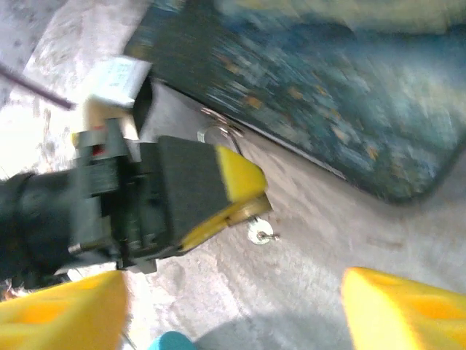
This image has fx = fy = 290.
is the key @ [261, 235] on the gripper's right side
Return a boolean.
True

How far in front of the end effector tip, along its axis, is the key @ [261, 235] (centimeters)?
11.9

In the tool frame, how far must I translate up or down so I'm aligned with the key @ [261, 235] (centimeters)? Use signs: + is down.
7.1

